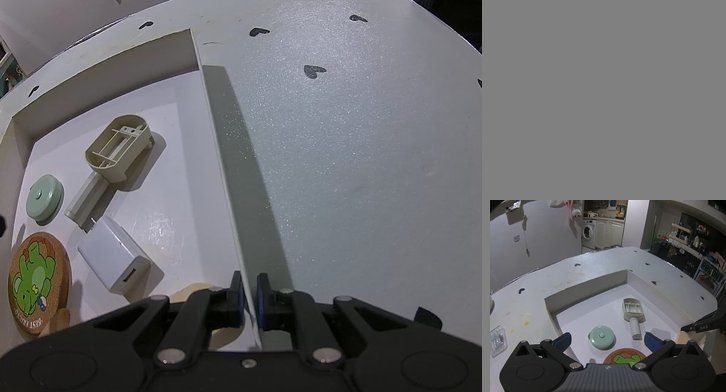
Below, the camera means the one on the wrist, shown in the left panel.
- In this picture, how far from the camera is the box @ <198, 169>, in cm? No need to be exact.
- 21 centimetres or so.
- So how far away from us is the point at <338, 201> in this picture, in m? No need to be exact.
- Its depth is about 0.18 metres.
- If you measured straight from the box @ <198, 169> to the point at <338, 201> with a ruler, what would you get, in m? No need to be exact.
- My estimate is 0.11 metres.
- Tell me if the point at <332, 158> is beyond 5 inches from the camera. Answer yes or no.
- Yes.
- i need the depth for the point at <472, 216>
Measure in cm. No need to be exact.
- Approximately 16 centimetres.
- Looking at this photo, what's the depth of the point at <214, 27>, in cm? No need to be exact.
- 32 centimetres from the camera.
